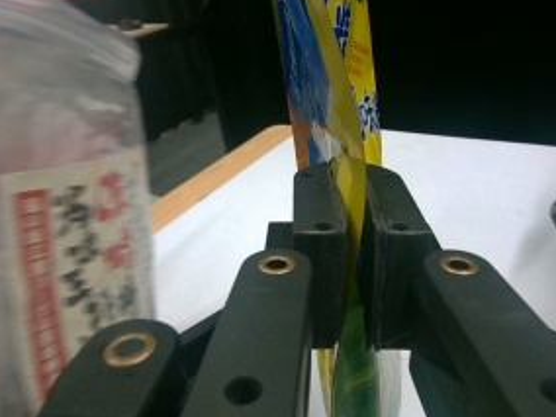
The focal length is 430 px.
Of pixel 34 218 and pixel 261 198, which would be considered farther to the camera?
pixel 261 198

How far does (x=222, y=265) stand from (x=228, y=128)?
4.209ft

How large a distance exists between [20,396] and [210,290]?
0.245 metres

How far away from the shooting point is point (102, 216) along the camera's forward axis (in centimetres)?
19.1

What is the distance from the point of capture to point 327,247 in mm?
84

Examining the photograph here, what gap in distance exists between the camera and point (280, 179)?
0.571 meters

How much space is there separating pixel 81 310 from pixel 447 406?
0.157 metres

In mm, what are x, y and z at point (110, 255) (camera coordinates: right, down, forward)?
(-74, 21, 196)

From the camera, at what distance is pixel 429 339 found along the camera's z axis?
76mm

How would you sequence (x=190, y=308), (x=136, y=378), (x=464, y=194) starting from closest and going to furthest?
(x=136, y=378), (x=190, y=308), (x=464, y=194)

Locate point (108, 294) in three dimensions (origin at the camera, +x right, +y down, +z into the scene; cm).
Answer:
(-7.5, 3.9, 19.6)

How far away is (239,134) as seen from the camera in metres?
1.665

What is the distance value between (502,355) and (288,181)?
51.0cm

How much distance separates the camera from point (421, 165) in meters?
0.535

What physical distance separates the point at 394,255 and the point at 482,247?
1.143 feet

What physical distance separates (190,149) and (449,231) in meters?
2.151

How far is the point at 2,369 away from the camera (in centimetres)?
15.8

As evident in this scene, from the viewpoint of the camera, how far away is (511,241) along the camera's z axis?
0.383 m

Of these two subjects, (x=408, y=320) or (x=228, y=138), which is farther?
(x=228, y=138)

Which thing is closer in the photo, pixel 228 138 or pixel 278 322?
pixel 278 322

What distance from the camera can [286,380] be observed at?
0.174ft

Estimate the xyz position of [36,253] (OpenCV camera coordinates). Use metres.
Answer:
(-0.089, 0.017, 0.165)

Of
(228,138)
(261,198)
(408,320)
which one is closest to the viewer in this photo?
(408,320)
